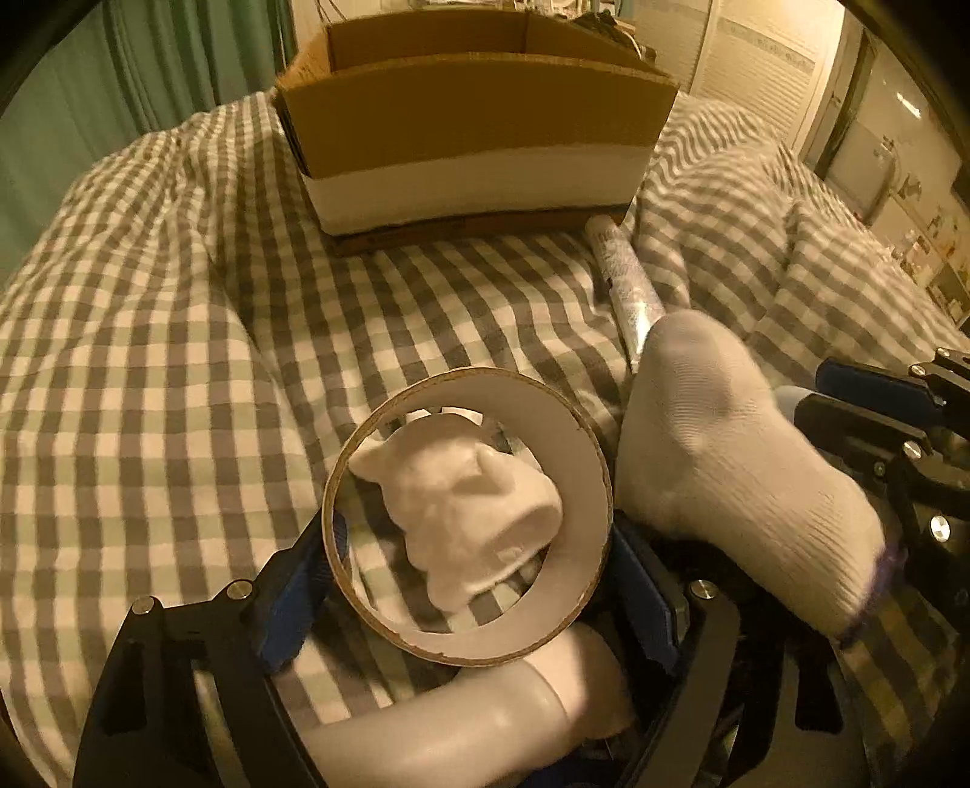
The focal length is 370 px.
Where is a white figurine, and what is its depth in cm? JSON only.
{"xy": [473, 510], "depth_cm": 10.0}
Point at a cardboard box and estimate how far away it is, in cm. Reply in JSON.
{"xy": [446, 121], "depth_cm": 12.1}
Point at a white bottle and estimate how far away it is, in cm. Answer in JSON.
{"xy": [513, 717], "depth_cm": 6.7}
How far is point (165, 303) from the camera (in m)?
0.123
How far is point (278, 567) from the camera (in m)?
0.080
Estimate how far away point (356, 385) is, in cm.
15.7
